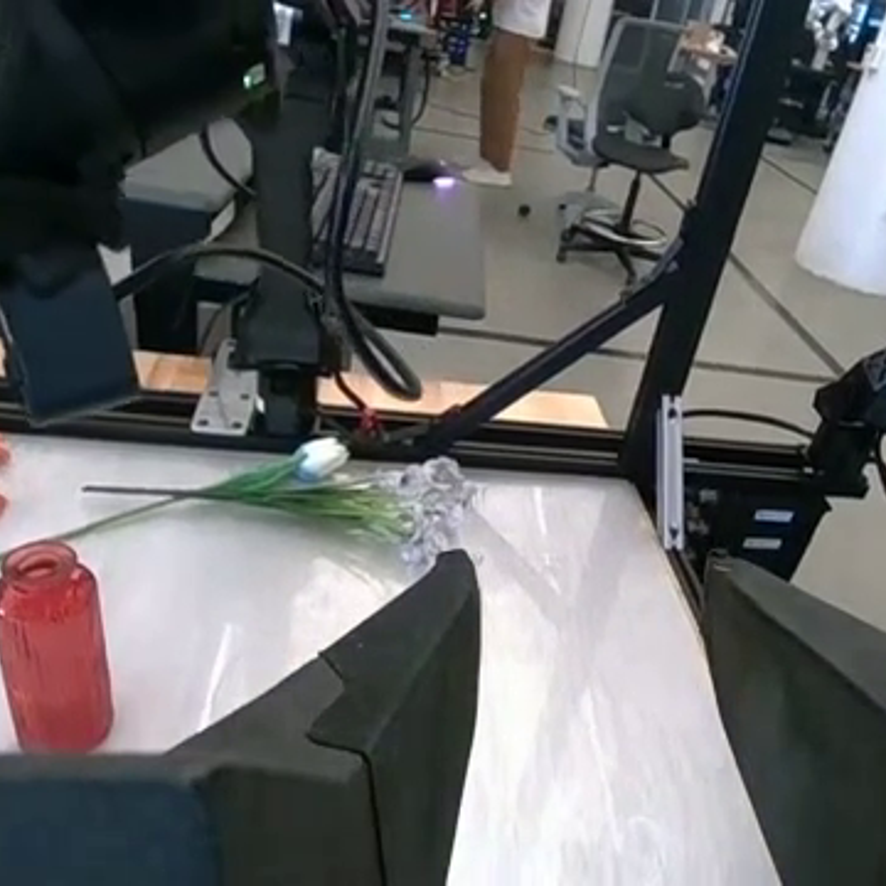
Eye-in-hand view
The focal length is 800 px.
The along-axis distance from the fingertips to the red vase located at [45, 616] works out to 10 inches.
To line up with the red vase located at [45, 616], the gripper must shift left.
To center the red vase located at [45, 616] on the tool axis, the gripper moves 10 inches to the left and 7 inches down.
